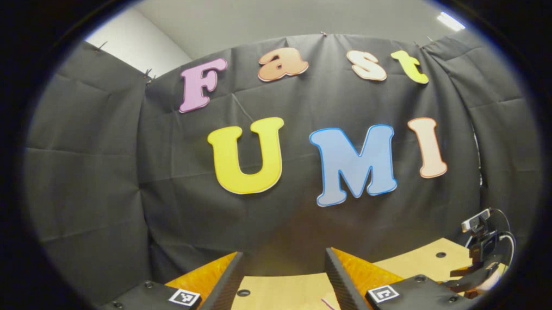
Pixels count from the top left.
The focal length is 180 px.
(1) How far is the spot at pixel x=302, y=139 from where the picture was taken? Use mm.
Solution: Roughly 704 millimetres from the viewpoint.
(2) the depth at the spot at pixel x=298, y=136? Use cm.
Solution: Somewhere near 70.9 centimetres.
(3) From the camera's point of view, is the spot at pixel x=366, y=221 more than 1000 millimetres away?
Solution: no
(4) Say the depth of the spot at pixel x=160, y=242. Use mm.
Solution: The camera is 707 millimetres from the spot at pixel x=160, y=242.
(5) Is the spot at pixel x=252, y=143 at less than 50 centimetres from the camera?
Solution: no
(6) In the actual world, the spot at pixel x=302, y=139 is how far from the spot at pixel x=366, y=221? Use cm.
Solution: Approximately 47.9 centimetres.
